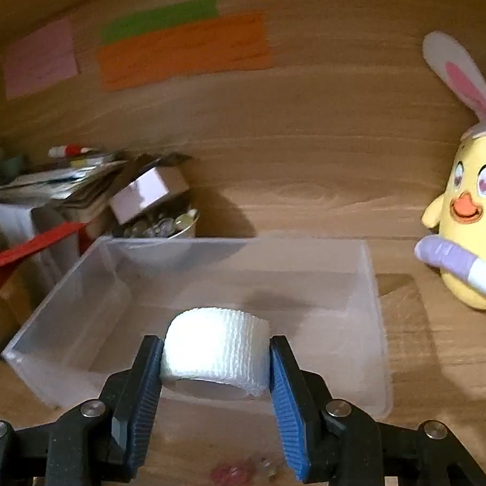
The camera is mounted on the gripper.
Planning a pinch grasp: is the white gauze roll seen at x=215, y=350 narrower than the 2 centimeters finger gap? No
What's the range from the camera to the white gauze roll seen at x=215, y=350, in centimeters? 10.1 centimeters
